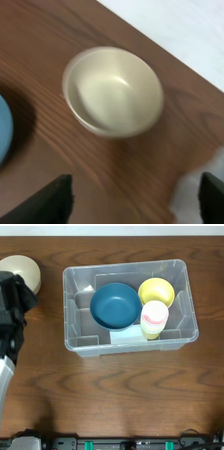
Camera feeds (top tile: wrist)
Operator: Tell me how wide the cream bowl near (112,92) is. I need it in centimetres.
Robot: ~17.4 cm
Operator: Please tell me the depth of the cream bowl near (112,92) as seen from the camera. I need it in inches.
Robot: ~16.3 in
